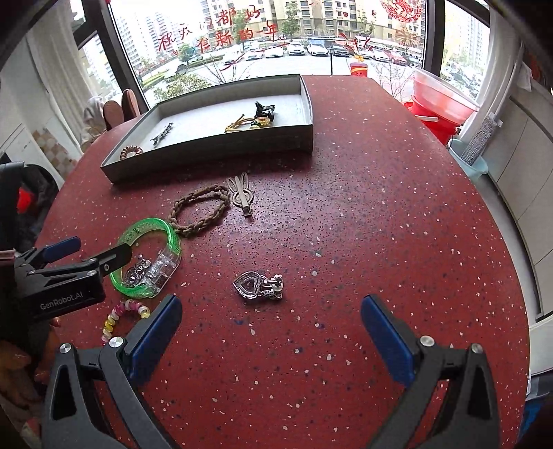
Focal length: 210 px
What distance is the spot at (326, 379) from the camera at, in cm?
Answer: 10 cm
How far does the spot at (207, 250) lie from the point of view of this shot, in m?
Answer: 0.16 m
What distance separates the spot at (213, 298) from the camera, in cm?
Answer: 14 cm
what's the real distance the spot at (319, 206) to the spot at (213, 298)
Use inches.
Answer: 4 in
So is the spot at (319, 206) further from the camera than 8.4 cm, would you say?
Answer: yep
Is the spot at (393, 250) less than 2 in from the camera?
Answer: nope
